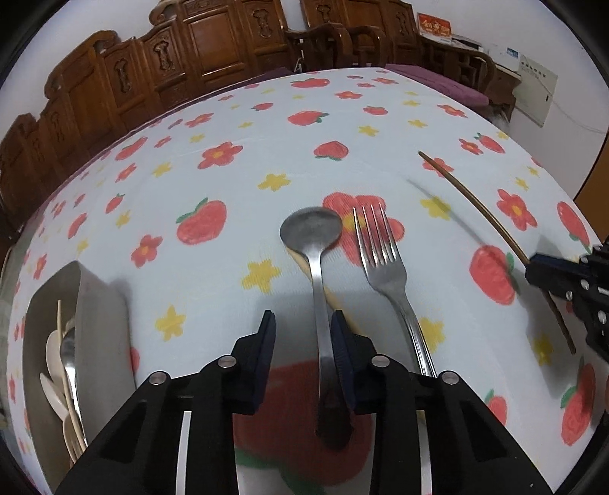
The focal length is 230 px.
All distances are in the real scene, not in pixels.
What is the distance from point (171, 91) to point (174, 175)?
37.98 inches

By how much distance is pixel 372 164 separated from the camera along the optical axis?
0.203 m

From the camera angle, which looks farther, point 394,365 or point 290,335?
point 290,335

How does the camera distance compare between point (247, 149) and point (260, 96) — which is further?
point (260, 96)

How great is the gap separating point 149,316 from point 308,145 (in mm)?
220

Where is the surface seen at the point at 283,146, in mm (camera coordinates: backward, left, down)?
(-234, 23, -123)

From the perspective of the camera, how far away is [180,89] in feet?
2.482

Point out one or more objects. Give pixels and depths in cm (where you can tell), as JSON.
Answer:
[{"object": "steel fork", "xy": [385, 263], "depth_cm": 14.4}, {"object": "steel tray", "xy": [99, 305]}, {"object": "steel spoon", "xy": [318, 267], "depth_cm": 14.8}, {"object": "chopstick", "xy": [491, 221]}]

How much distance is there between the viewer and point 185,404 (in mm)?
63

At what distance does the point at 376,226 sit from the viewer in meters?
0.162

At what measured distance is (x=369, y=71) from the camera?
421 millimetres

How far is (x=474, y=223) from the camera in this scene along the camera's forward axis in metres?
0.157

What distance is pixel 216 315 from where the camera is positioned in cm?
13.9

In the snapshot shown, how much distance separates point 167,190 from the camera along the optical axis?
0.721 ft

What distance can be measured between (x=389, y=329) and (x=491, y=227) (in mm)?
135

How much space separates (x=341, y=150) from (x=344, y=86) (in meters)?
0.252

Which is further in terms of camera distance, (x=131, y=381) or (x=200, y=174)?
(x=200, y=174)

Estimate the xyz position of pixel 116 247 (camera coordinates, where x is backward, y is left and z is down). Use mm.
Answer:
(-185, 194, -12)
